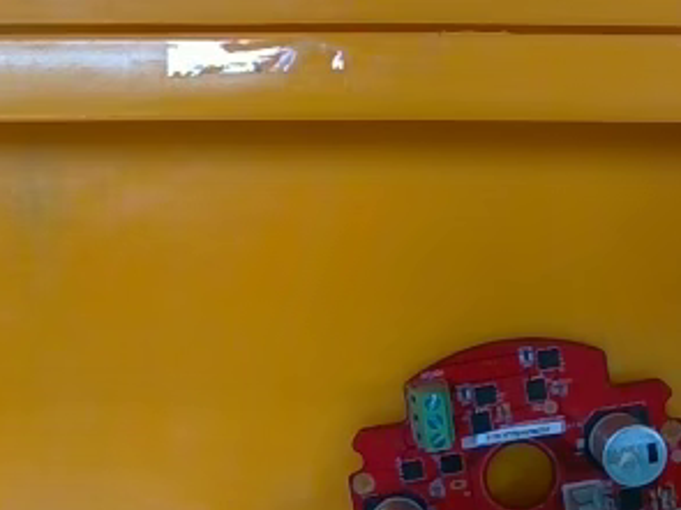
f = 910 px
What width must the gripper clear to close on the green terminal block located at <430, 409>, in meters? 0.011 m
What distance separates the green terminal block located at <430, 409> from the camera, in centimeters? 23.8 cm
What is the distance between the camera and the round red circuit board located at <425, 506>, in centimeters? 24.6 cm
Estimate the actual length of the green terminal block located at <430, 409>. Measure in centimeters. 1.8 cm
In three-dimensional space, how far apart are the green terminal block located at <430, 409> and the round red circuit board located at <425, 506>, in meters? 0.028 m
